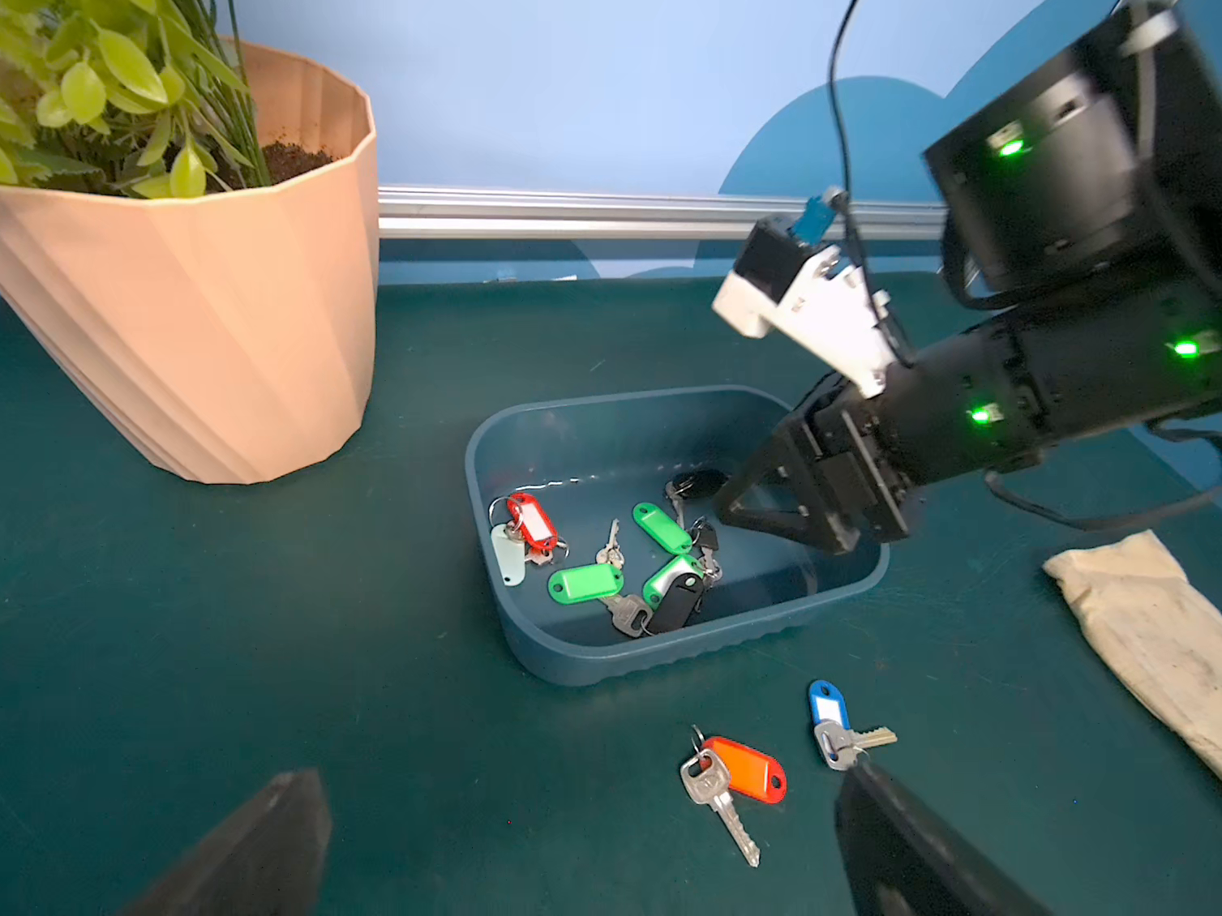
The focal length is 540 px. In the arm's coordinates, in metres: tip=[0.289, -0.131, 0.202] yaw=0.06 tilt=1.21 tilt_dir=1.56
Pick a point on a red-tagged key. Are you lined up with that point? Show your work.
Red-tagged key: at (760, 782)
Spot straight below the gripper: (503, 891)
Gap right in the image ≈ 0.126 m
Gap up in the image ≈ 0.044 m
Image right, in the arm's axes = (cos(yaw), sin(yaw)) = (cos(0.06), sin(0.06)) = (0.998, 0.060)
Image up, in the arm's axes = (-sin(yaw), cos(yaw)) = (-0.060, 0.998)
Move = gap right · image right + gap up · image up = 0.126 · (0.998, 0.060) + 0.044 · (-0.060, 0.998) = (0.123, 0.051) m
New position = tip + move = (0.289, -0.131) + (0.123, 0.051) = (0.412, -0.080) m
Distance to move = √(0.123² + 0.051²) = 0.133 m
Lined up (within 0.02 m)? 0.133 ≥ 0.02, so no
